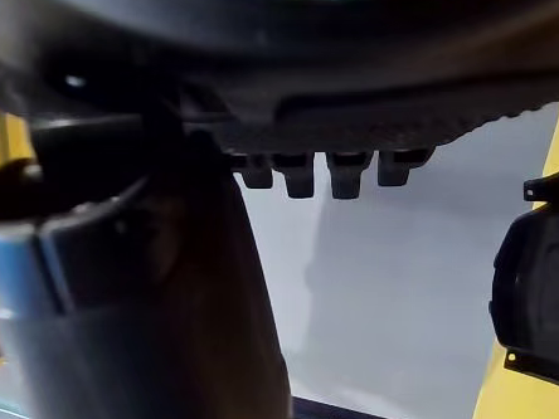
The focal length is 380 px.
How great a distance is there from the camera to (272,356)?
0.236ft

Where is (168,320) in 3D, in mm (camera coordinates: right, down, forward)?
(-15, 15, 50)

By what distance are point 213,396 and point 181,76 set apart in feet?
0.160

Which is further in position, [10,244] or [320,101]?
[320,101]

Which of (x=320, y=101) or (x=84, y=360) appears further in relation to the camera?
(x=320, y=101)

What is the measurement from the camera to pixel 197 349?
0.177 ft

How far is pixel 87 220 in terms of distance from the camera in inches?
1.74

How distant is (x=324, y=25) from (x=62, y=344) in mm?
54

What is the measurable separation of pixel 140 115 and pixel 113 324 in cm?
3.1

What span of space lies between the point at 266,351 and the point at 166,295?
28 mm

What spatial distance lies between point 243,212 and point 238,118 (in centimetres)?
1.7

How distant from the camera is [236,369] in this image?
6.1 centimetres

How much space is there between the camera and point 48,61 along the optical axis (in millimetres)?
58

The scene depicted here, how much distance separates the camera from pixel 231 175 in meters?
0.071

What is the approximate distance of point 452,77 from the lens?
64mm

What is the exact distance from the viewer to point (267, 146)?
8.7 cm

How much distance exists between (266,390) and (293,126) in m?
0.050

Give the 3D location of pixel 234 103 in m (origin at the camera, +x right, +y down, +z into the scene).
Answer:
(-0.007, -0.017, 0.066)

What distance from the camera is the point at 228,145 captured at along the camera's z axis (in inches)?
3.31

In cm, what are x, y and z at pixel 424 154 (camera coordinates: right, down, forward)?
(4.5, -1.7, 11.8)
